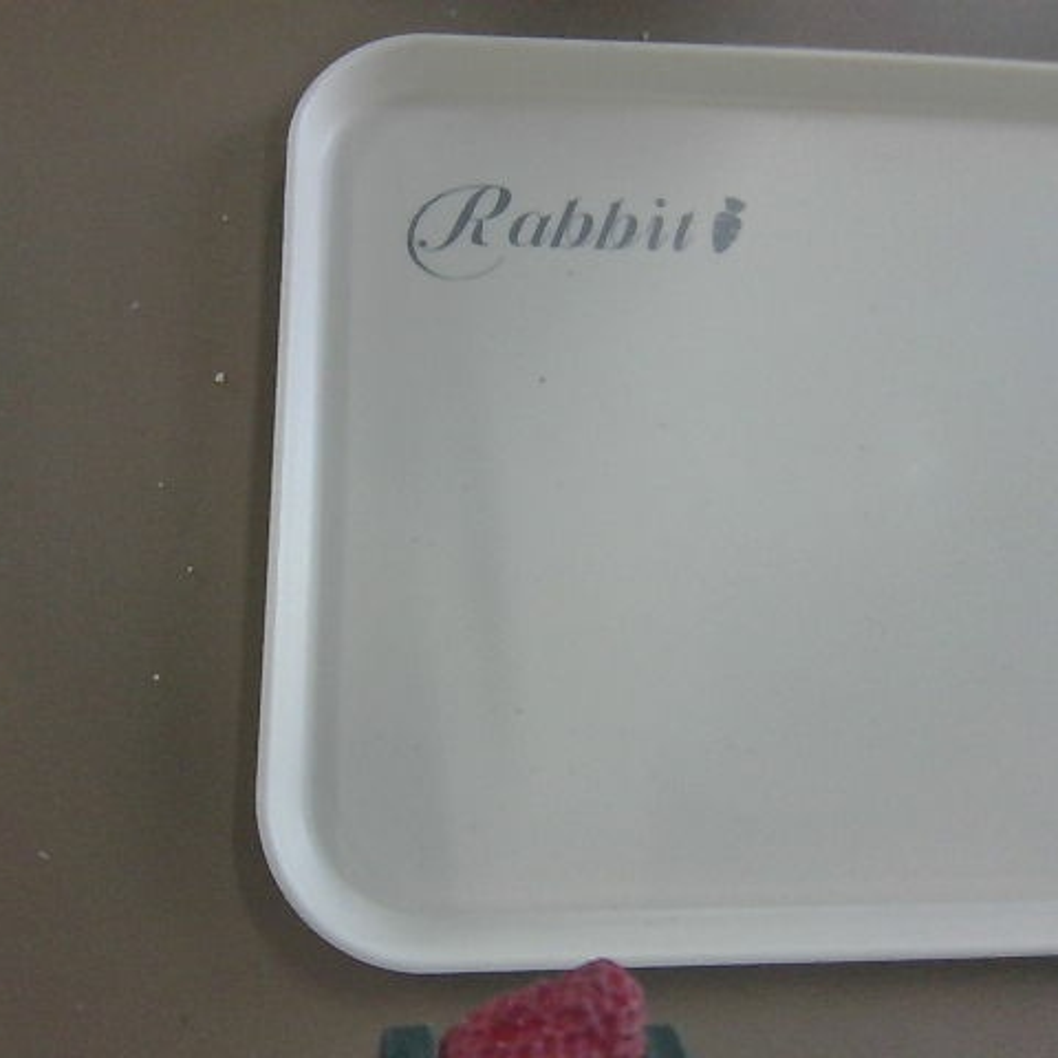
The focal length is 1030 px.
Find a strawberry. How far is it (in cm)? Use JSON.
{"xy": [583, 1012], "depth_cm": 14.2}
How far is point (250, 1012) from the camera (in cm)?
20.3
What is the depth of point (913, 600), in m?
0.240
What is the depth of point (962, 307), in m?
0.265
